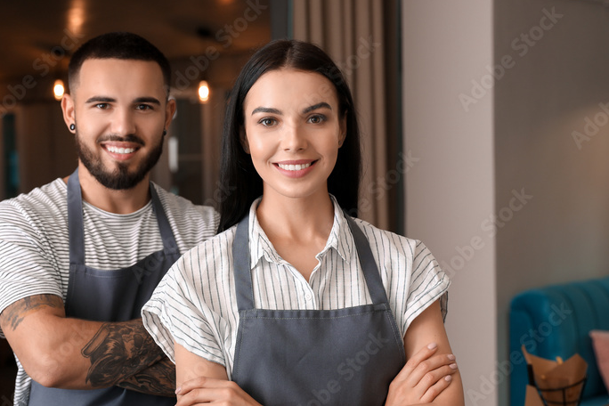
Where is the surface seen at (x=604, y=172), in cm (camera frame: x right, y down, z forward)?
(164, -17, 442)

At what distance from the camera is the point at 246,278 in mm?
1356

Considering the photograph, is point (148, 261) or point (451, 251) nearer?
point (148, 261)

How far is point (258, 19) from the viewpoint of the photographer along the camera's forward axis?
13.0 feet

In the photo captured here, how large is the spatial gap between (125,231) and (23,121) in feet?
9.47

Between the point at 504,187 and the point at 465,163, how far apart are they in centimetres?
21

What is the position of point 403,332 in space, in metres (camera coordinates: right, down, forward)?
(0.18, 0.23, 1.41)

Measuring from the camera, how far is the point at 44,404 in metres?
1.63

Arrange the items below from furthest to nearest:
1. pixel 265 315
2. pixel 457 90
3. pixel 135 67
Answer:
1. pixel 457 90
2. pixel 135 67
3. pixel 265 315

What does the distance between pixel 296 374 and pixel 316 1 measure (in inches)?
94.9

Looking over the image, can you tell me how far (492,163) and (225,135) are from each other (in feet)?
7.79

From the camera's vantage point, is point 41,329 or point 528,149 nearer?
point 41,329

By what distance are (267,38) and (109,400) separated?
8.56 feet

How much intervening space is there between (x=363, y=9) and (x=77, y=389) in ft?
8.25

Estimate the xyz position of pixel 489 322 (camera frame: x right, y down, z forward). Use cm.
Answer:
(85, 56, 371)

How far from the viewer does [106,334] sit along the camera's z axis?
1520 mm

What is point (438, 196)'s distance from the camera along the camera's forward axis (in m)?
3.81

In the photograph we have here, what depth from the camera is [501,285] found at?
3.71 meters

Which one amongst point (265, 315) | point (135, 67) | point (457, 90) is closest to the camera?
point (265, 315)

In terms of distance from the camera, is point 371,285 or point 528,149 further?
point 528,149

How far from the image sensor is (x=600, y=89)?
433 centimetres

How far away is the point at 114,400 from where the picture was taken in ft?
5.26

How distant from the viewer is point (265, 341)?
130cm
